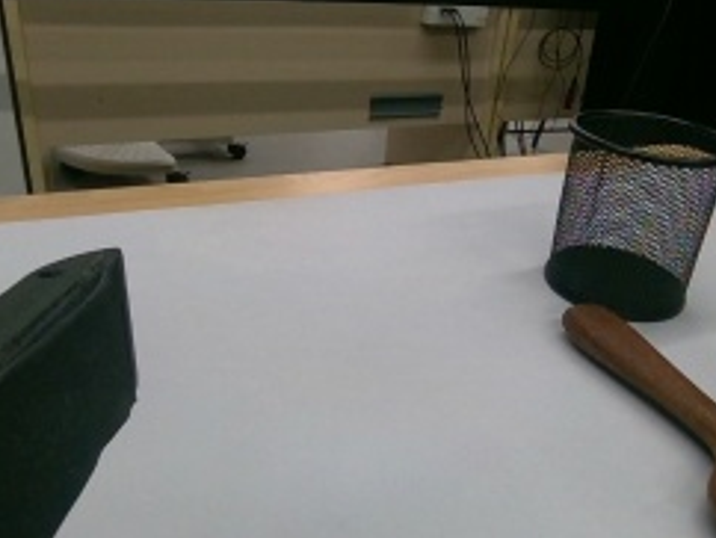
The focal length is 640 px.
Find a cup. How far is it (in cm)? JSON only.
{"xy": [649, 161], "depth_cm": 32.2}
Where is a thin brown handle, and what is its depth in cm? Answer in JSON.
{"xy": [602, 332], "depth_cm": 31.5}
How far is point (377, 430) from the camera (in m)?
0.266
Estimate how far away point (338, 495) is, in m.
0.234
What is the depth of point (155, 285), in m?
0.355
